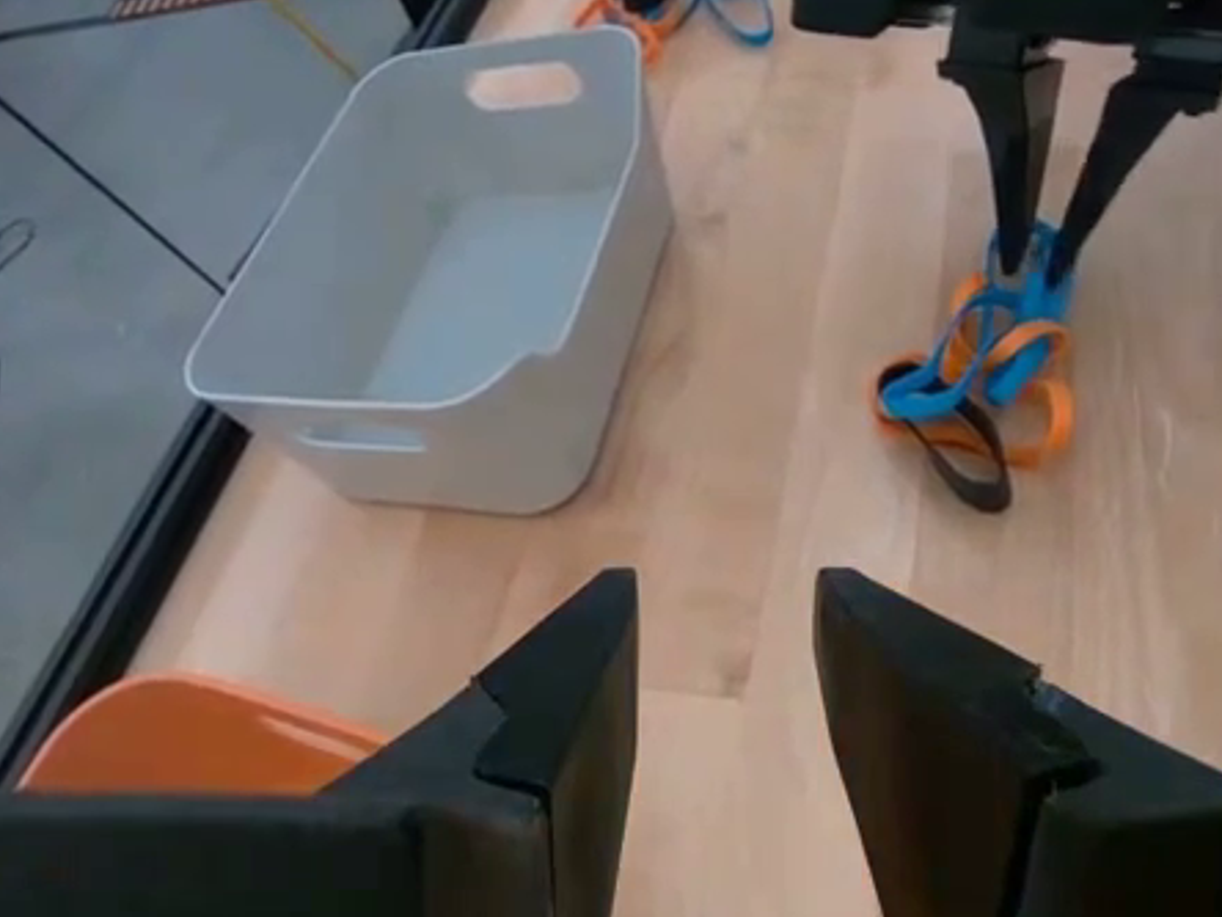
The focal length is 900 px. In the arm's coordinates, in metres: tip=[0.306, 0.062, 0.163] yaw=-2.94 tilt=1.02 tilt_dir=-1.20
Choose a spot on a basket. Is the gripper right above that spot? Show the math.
Basket: at (411, 348)
Spot straight below the gripper: (860, 907)
Offset right in the picture ≈ -0.168 m
Offset up in the picture ≈ 0.243 m
Picture right, in the arm's axes = (cos(yaw), sin(yaw)) = (cos(-2.94), sin(-2.94)) = (-0.980, -0.200)
Picture up, in the arm's axes = (-sin(yaw), cos(yaw)) = (0.200, -0.980)
Move = offset right × picture right + offset up × picture up = -0.168 × (-0.980, -0.200) + 0.243 × (0.200, -0.980) = (0.213, -0.205) m
Target = tip + move = (0.306, 0.062) + (0.213, -0.205) = (0.519, -0.143) m
Distance to move = √(0.213² + (-0.205)²) = 0.296 m
Lined up (within 0.02 m)? 0.296 ≥ 0.02, so no
